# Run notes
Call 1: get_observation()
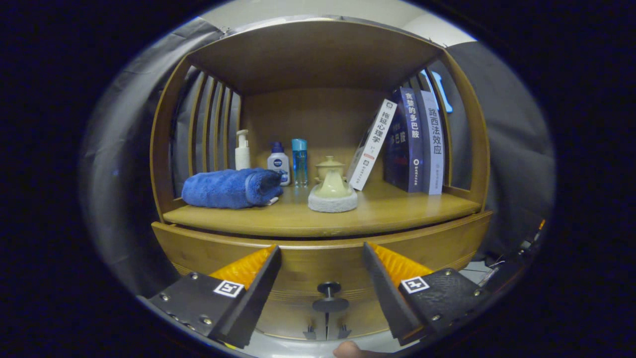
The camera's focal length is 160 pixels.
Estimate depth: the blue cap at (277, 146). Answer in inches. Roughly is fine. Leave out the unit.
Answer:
17
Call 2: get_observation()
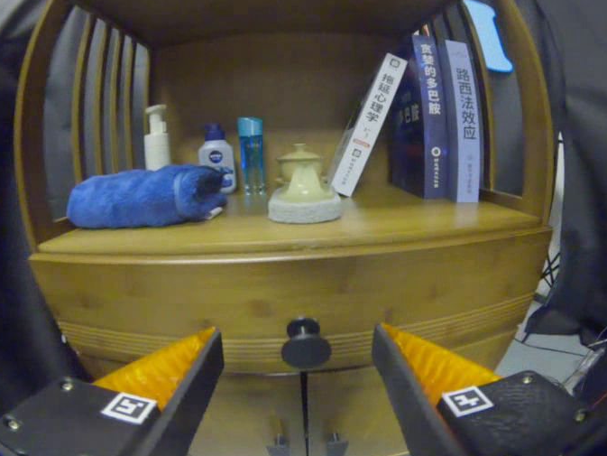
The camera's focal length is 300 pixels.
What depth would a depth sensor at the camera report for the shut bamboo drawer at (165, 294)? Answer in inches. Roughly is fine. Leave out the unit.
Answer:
8
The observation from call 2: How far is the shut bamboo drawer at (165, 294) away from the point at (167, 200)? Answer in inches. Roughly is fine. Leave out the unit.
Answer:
4
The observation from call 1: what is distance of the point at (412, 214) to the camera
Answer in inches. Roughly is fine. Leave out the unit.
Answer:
7
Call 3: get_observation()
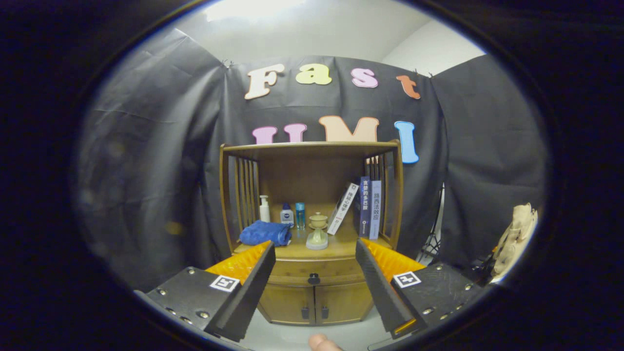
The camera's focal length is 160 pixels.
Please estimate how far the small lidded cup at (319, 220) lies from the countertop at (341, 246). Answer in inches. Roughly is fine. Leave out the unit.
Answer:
8
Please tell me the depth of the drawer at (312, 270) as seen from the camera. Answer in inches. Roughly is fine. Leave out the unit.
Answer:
17
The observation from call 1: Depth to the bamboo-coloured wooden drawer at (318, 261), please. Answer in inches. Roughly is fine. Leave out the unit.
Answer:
6
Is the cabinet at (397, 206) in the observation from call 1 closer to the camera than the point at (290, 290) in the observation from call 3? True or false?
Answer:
True
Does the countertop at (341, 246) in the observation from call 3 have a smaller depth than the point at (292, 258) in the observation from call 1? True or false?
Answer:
False
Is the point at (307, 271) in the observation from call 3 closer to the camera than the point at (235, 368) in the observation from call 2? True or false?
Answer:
False
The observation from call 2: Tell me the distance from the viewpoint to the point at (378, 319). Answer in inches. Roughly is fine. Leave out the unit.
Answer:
9
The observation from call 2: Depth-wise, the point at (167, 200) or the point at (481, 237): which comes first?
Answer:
point at (481, 237)
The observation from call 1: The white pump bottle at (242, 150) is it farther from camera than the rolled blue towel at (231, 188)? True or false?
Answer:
True
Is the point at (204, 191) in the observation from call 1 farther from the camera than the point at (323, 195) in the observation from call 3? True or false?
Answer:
False
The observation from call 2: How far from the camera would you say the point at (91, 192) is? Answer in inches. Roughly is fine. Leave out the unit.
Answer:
10
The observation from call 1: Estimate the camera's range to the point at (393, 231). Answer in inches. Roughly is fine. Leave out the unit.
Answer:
7
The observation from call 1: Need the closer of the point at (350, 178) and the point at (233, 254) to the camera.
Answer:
point at (233, 254)
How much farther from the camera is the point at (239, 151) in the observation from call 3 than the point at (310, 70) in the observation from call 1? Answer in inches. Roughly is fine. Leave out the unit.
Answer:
5
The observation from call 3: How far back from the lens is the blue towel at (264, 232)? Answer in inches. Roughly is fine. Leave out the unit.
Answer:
20
